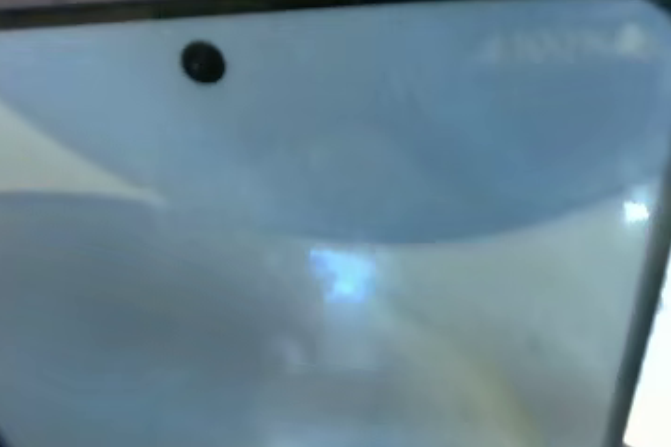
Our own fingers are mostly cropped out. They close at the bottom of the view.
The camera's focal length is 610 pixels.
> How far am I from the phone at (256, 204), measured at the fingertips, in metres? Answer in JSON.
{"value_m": 0.055}
